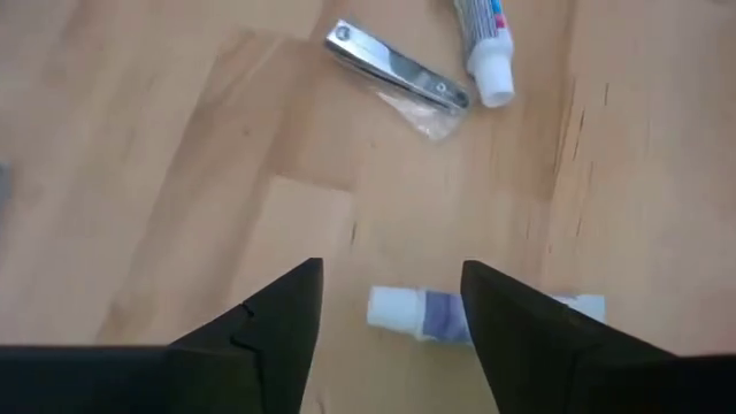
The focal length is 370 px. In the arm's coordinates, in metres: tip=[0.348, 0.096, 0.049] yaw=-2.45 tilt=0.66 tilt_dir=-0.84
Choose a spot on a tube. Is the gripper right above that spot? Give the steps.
Tube: pixel (443, 315)
Going straight down, the gripper lands at: (395, 286)
Offset right in the picture ~ 0.017 m
Offset up in the picture ~ -0.012 m
Picture right, in the arm's axes = (cos(yaw), sin(yaw)) = (cos(-2.45), sin(-2.45)) = (-0.770, -0.638)
Picture up, in the arm's axes = (-sin(yaw), cos(yaw)) = (0.638, -0.770)
Move = offset right * picture right + offset up * picture up = 0.017 * (-0.770, -0.638) + (-0.012) * (0.638, -0.770) = (-0.021, -0.002) m
Goal = tip + move = (0.348, 0.096) + (-0.021, -0.002) = (0.327, 0.094) m
Distance to move = sqrt((-0.021)**2 + (-0.002)**2) = 0.021 m
Lined up (within 0.02 m)? 0.021 >= 0.02, so no
